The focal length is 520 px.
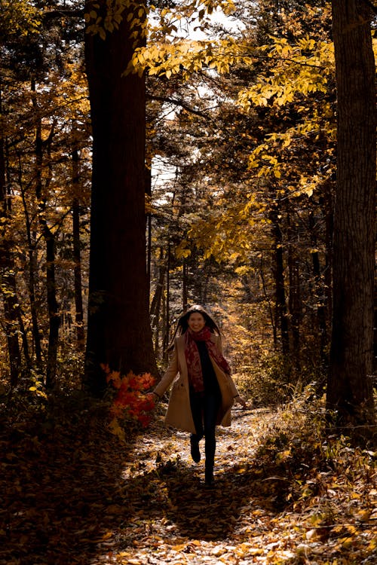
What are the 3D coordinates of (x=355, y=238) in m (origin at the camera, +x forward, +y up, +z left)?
(6.24, 0.53, -2.01)

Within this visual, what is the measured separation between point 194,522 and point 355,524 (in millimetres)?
1668

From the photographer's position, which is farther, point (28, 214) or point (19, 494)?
point (28, 214)

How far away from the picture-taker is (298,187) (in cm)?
1082

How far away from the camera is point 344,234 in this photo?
248 inches

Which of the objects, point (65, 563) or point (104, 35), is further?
point (104, 35)

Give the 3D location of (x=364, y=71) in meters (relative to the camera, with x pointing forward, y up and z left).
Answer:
(6.12, 2.49, -2.07)

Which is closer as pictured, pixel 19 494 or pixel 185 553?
pixel 185 553

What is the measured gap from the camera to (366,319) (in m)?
6.21

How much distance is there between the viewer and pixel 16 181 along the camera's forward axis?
16.1m

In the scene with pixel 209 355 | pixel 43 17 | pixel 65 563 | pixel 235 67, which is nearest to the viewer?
pixel 65 563

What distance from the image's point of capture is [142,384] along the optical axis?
29.9ft

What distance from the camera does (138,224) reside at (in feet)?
32.3

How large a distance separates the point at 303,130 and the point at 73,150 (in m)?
8.74

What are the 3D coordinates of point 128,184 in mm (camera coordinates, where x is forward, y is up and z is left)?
(9711, 1825, 1120)

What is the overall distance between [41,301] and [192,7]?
5.27 metres

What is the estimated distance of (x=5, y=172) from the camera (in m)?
17.6

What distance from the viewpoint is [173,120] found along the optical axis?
16.5m

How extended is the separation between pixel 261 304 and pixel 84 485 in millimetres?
16849

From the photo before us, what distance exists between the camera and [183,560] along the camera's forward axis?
4.08 meters

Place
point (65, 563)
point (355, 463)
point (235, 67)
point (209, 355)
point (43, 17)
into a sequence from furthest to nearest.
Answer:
point (235, 67), point (43, 17), point (209, 355), point (355, 463), point (65, 563)

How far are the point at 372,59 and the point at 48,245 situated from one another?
11.5 metres

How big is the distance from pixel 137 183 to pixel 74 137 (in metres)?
5.59
